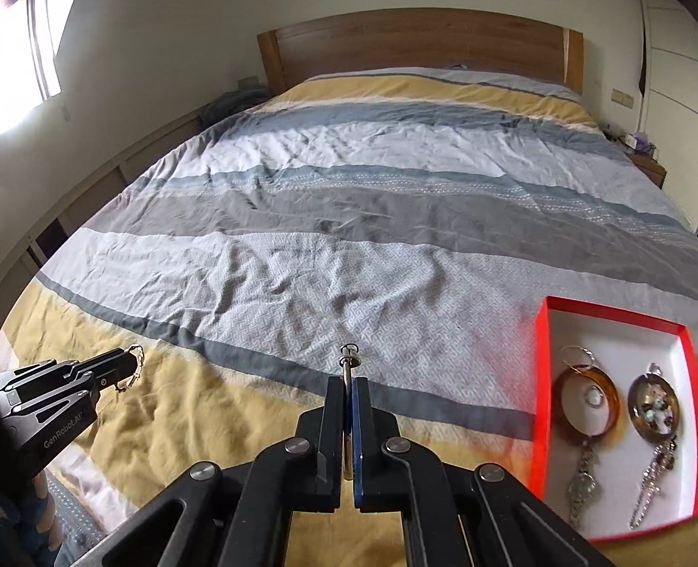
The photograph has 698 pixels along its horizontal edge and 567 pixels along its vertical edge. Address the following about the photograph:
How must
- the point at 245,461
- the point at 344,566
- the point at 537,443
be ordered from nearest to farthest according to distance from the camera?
1. the point at 344,566
2. the point at 537,443
3. the point at 245,461

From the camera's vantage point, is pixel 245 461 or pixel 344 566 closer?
pixel 344 566

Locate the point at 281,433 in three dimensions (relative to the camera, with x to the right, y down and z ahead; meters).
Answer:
(-0.054, 0.118, 0.215)

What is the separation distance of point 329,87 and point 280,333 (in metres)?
1.316

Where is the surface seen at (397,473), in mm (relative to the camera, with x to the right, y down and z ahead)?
(13, 51, 69)

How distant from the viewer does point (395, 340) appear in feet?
0.883

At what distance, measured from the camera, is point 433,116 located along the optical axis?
0.817 meters

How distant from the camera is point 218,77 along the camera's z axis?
1.624 m

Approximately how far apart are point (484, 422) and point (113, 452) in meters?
0.351

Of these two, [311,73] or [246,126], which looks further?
[311,73]

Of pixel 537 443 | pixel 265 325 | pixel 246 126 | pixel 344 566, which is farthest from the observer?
pixel 246 126

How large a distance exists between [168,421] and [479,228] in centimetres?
42.4

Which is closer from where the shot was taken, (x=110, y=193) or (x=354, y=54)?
(x=110, y=193)

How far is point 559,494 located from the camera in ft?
0.463

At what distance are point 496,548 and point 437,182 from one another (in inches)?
20.12

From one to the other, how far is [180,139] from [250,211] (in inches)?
62.66

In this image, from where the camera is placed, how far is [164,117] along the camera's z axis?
1369 mm

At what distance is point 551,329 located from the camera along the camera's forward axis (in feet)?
0.790

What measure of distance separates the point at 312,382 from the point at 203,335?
0.141 meters

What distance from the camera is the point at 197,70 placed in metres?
1.435

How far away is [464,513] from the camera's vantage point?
0.184ft

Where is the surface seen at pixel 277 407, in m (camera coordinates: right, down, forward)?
(-0.060, 0.103, 0.233)

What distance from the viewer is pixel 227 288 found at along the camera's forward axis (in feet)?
1.137
